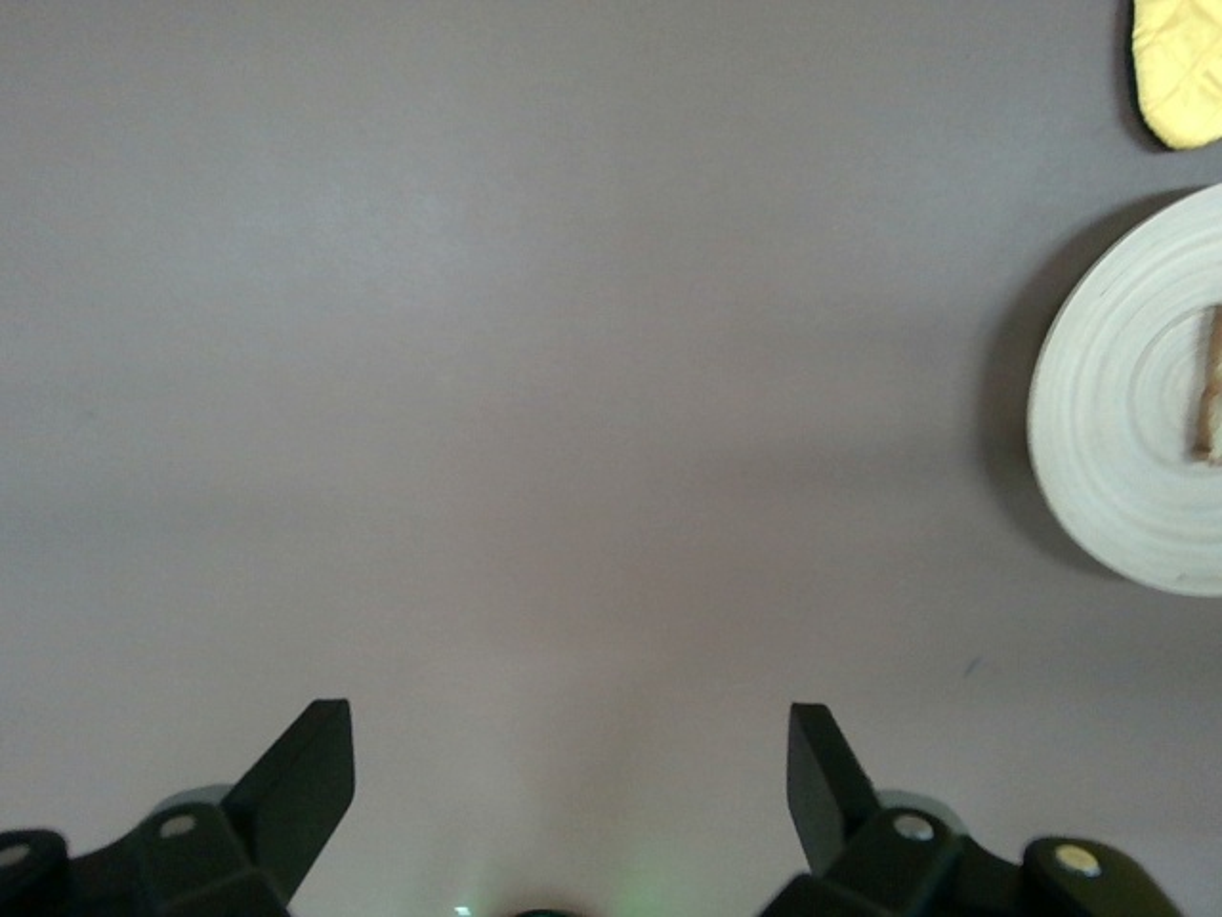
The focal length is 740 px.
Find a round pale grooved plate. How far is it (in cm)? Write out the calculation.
Position in the image: (1121, 478)
Edge pixels: (1124, 237), (1124, 574)
Apparent size = 574 - 237 = 337 px
Real size ~ 24.8 cm
Depth = focal length * real size / apparent size = 740 * 24.8 / 337 = 54.5 cm
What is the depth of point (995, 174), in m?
0.525
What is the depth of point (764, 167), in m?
0.529
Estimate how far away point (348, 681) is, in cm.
64.8
